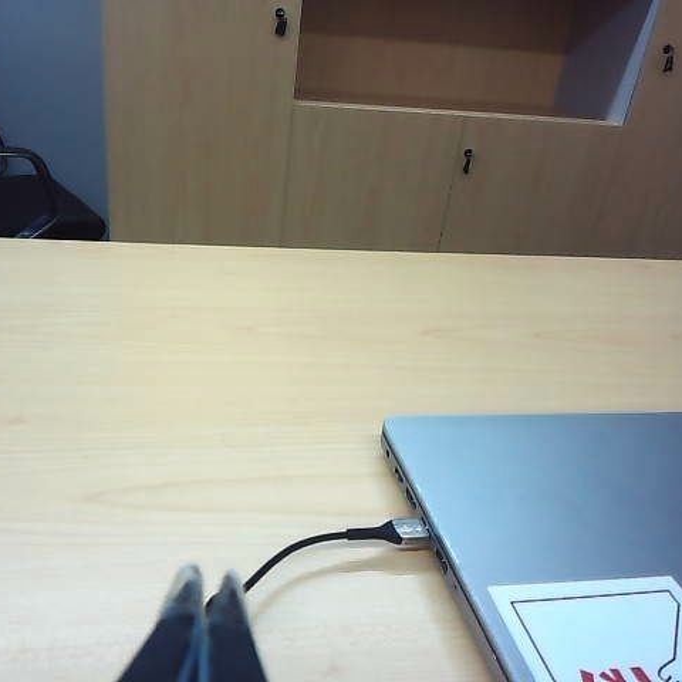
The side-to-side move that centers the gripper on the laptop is 6.2 in right.
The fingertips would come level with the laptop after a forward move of 7.0 in.
